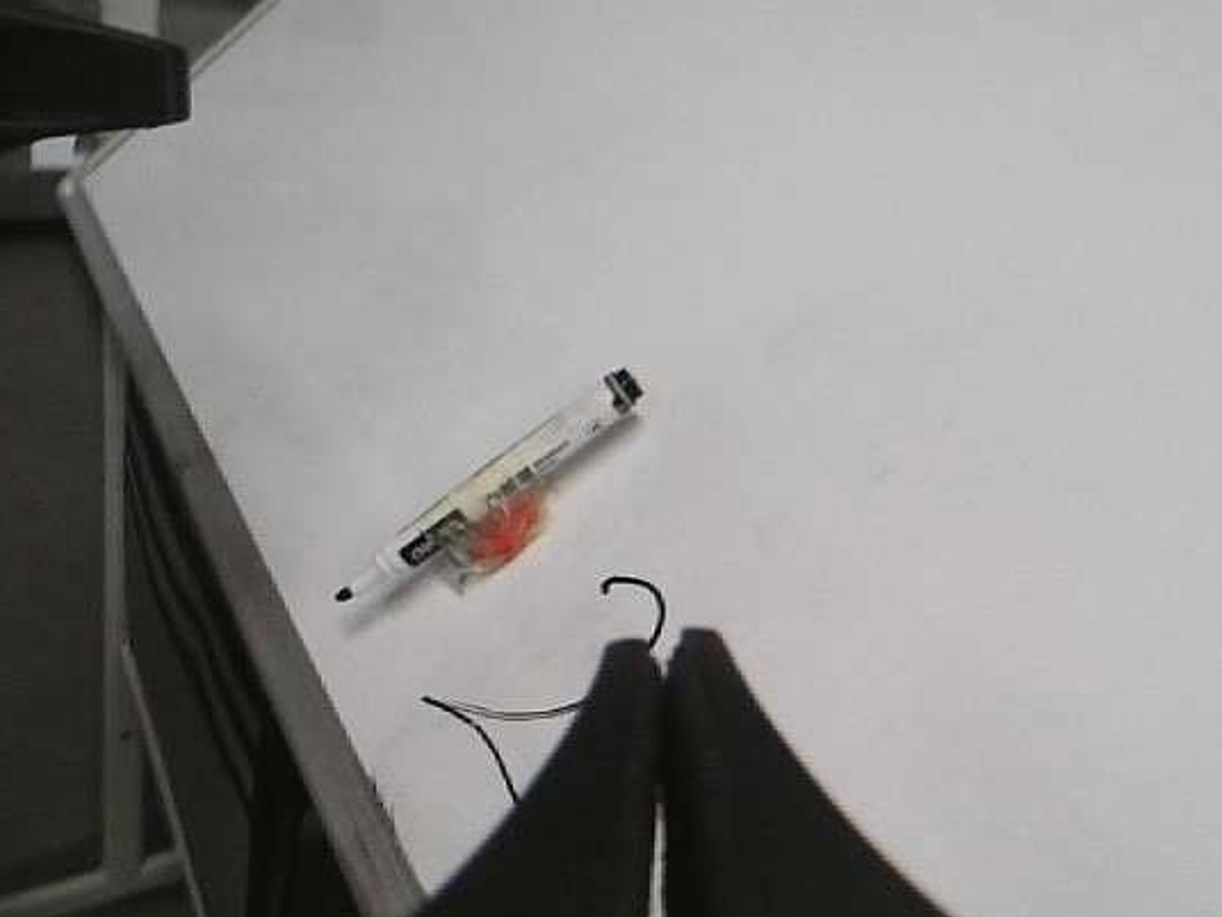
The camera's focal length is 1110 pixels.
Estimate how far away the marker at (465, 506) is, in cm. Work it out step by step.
True size ≈ 13.9 cm
Opposite edges: (338, 601), (637, 380)
Size in pixels = √((637 - 338)² + (601 - 380)²) = 372 px
Depth = focal length · true size / size in pixels = 1110 · 13.9 / 372 = 41.5 cm
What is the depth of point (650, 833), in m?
0.080
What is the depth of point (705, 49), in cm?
53.2
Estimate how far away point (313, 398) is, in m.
0.533
